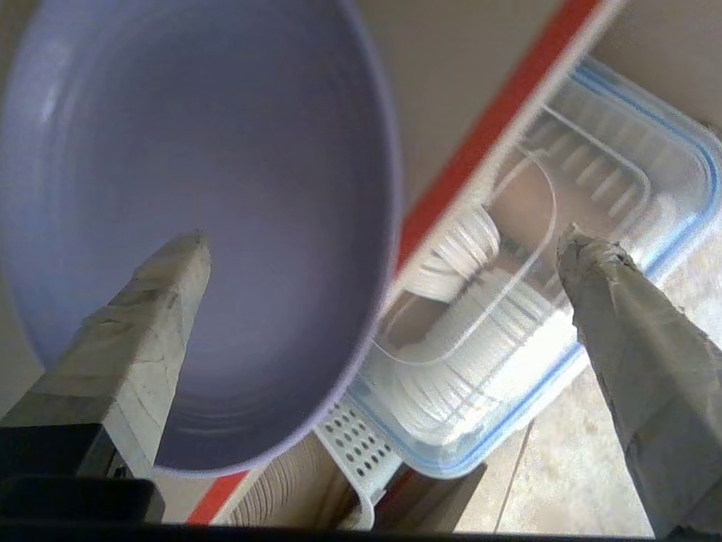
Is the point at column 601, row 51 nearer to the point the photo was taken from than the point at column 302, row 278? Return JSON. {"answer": false}
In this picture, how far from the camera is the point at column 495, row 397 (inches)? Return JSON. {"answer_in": 13.9}
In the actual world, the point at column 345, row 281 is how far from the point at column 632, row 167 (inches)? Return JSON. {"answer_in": 9.3}
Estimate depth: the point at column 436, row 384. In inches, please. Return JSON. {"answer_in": 14.8}
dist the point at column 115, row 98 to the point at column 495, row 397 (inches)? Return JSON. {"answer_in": 12.0}
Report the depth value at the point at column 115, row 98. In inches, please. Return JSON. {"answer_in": 8.8}
